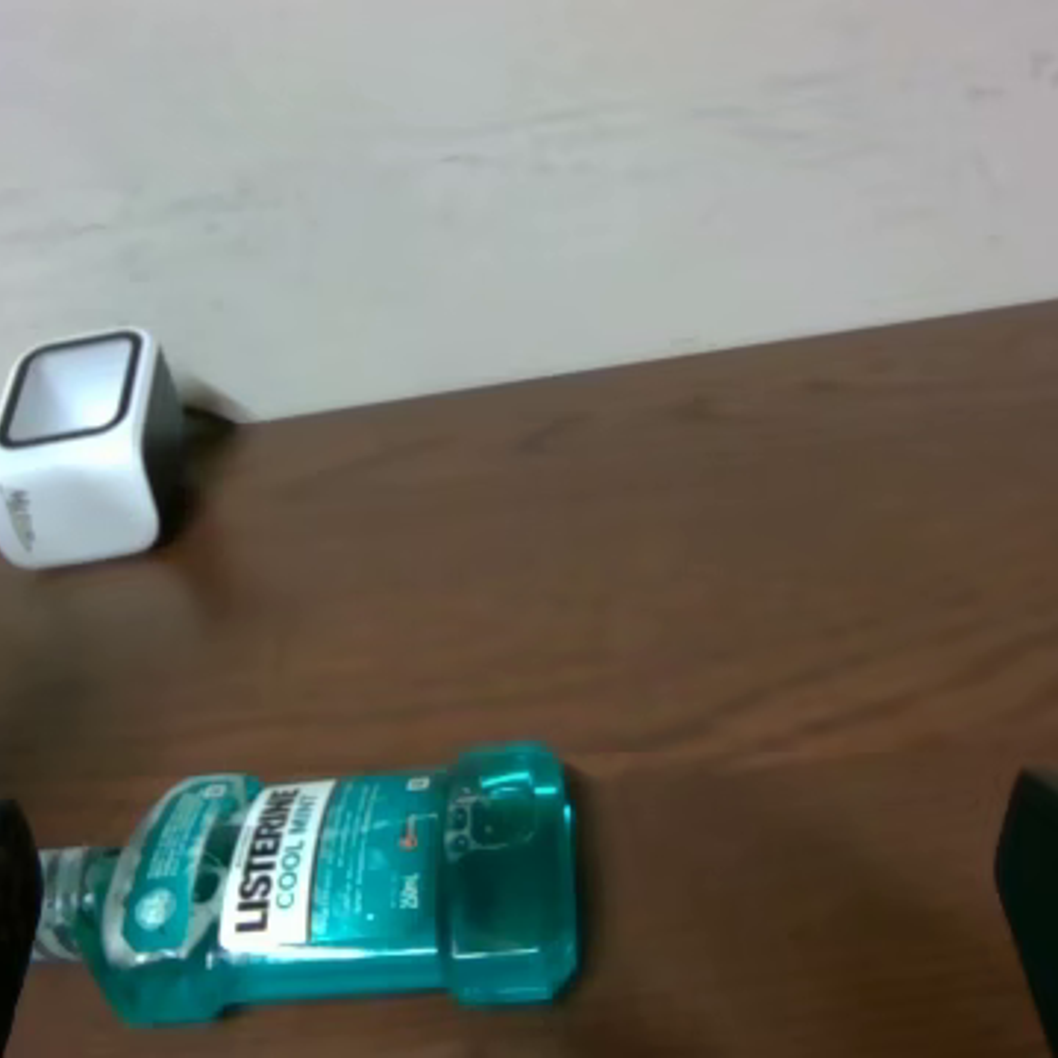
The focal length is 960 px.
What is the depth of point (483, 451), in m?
0.533
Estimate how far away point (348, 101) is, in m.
0.517
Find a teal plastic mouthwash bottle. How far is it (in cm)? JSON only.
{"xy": [365, 883], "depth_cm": 25.1}
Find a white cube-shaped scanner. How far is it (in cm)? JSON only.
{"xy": [83, 451], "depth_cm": 46.9}
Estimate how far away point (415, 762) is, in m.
0.339
